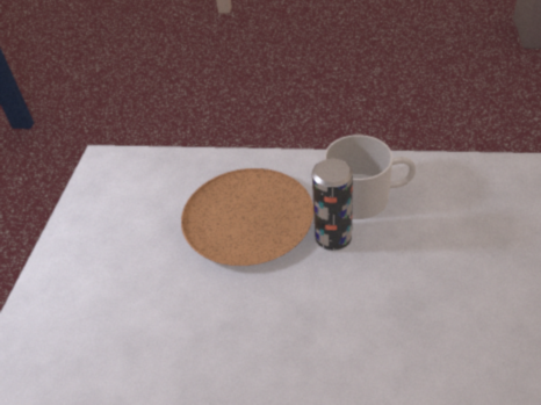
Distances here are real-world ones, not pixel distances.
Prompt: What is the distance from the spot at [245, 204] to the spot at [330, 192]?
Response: About 20.0 centimetres

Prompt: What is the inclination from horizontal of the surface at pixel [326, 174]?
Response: About 1 degree

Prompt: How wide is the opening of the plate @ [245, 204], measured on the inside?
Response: About 19.2 centimetres

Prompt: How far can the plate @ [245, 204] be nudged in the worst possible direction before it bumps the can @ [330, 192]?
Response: About 0.7 centimetres

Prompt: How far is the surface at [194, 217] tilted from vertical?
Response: About 69 degrees

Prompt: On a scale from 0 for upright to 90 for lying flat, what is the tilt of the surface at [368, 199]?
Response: About 1 degree

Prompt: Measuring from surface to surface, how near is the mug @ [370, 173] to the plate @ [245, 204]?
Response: About 2.5 centimetres

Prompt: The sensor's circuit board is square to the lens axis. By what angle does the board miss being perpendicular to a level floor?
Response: About 45 degrees

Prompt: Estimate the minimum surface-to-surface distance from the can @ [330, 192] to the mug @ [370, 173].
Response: About 1.7 centimetres

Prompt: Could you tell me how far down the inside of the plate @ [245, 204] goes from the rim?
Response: About 1.5 centimetres

